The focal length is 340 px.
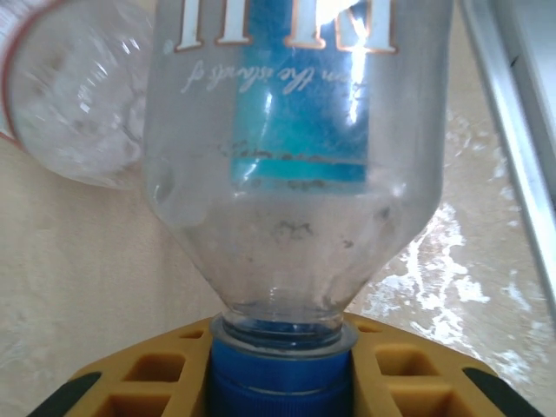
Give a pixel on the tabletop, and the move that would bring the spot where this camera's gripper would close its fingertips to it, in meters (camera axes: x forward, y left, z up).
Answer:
(87, 261), offset (0.059, 0.086, 0.009)

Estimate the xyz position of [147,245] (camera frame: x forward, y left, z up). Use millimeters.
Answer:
(150, 57, -17)

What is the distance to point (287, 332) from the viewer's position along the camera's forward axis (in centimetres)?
6.3

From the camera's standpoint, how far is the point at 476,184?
0.14m

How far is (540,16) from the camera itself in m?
0.14

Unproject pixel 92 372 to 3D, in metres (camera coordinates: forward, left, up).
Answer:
(0.064, 0.035, -0.032)

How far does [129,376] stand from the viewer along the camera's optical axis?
0.06 metres

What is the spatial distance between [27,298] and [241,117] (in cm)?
15.4

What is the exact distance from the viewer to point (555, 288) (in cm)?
13.1

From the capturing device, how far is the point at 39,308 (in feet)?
0.50

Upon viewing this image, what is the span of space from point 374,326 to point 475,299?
0.251 ft

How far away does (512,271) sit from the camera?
0.438ft

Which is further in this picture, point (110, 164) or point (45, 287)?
point (45, 287)

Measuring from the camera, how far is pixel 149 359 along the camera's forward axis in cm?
6.9

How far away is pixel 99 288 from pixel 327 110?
0.451 ft

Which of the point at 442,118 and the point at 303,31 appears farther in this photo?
the point at 442,118

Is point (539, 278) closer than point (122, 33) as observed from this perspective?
No

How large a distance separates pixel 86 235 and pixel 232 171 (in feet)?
0.41
